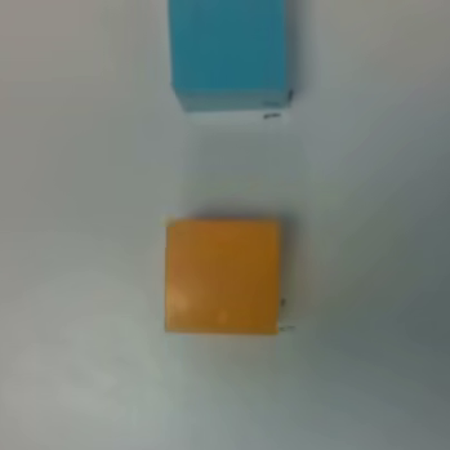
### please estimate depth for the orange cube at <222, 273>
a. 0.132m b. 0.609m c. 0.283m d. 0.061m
c. 0.283m

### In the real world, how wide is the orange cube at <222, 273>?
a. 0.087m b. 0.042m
b. 0.042m

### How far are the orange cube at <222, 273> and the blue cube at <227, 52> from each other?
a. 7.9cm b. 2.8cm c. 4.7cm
a. 7.9cm

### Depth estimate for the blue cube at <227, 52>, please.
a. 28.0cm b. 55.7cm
a. 28.0cm

